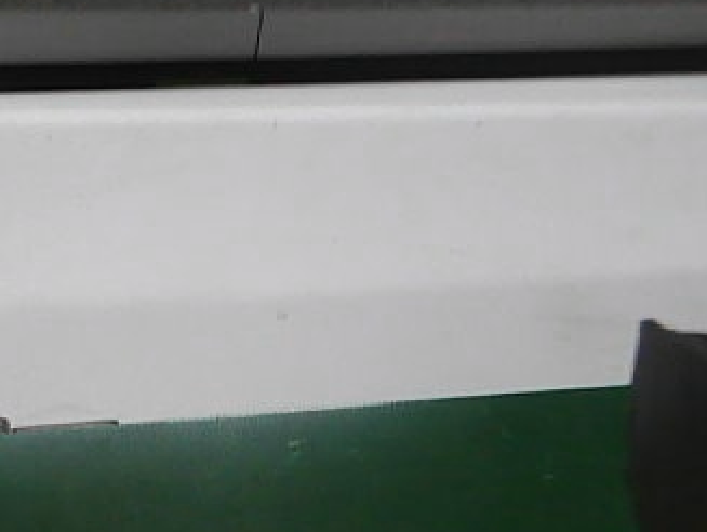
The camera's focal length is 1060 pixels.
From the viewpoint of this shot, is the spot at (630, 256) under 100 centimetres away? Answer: yep
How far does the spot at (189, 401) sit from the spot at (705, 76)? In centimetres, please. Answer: approx. 30.3 centimetres
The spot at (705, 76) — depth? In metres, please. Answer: approx. 0.535 metres
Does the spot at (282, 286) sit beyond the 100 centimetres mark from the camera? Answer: nope
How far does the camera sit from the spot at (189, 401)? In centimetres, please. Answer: approx. 40.9 centimetres
